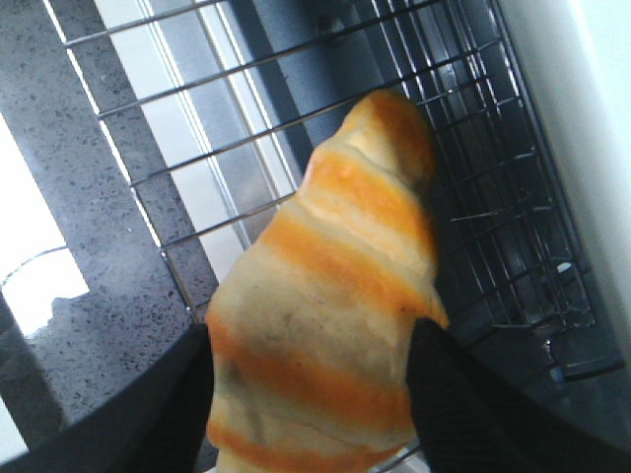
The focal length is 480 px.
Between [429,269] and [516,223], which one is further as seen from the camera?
[516,223]

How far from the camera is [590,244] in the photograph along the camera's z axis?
12.3 cm

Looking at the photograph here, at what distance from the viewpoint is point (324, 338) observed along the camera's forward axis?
124 mm

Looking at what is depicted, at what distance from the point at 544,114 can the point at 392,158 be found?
44 millimetres

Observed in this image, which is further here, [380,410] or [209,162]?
[209,162]

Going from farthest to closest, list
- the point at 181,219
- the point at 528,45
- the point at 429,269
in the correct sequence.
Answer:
the point at 181,219 → the point at 429,269 → the point at 528,45

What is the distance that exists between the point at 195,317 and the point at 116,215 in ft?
0.197

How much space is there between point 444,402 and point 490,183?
176 mm

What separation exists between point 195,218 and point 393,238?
9.4cm

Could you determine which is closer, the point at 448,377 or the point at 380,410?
the point at 448,377

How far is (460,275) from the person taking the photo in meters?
0.249

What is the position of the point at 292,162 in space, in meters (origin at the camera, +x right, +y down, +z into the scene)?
(-0.012, -0.027, 0.206)

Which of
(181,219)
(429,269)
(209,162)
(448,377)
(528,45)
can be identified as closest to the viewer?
(448,377)

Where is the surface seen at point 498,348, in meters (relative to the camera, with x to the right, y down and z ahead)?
(0.090, 0.061, 0.243)

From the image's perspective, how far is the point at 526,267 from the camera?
24.8 centimetres

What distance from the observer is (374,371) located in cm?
12.3

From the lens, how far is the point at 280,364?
12.3cm

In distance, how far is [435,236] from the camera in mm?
143

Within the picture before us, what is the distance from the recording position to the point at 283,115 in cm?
20.5

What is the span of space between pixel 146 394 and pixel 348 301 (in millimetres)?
59

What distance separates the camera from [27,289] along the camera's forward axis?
0.679 feet

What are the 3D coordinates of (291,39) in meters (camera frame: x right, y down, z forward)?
(-0.012, -0.080, 0.207)

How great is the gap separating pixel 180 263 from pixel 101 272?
3.4cm
